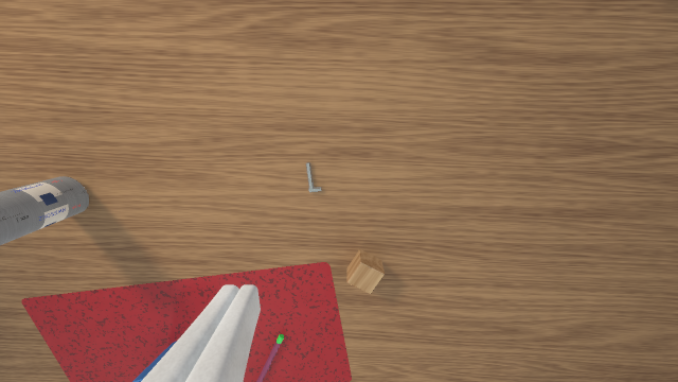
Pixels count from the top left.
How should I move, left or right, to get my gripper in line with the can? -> left
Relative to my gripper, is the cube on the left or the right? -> right
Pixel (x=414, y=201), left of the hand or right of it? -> right
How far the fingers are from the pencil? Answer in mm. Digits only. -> 413
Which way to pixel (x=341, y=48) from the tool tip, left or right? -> right
